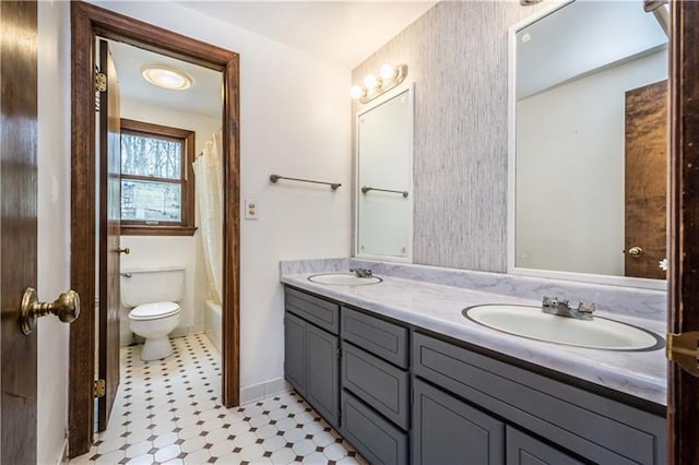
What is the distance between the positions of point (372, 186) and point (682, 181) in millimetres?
1849

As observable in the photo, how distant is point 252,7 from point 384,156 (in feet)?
3.77

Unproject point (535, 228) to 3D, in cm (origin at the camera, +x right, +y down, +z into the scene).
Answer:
(80, -2, 132)

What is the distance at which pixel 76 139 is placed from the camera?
4.70 feet

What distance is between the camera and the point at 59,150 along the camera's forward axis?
1307 mm

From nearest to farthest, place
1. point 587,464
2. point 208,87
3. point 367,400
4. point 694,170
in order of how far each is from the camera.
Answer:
point 694,170, point 587,464, point 367,400, point 208,87

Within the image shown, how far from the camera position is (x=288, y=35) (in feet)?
6.44

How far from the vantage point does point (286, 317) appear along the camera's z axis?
2023 millimetres

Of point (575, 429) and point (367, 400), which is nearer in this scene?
point (575, 429)

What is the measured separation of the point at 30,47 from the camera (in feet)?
1.90

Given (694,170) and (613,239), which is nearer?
(694,170)

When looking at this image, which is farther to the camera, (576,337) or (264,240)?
(264,240)

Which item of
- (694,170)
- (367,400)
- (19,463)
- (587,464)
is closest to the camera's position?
(694,170)

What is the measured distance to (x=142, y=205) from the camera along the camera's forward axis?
118 inches

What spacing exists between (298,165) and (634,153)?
1.71m

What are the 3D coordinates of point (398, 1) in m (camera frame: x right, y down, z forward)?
(0.27, -1.28, 1.70)

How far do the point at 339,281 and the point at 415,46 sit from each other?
153cm

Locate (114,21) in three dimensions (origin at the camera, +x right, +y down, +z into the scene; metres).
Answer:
(-1.16, -1.04, 1.51)

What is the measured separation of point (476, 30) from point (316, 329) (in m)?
1.73

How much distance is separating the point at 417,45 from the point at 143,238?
2.84 metres

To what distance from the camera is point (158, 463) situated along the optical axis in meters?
1.38

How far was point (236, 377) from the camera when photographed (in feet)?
6.09

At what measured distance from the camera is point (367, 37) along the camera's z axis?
1999mm
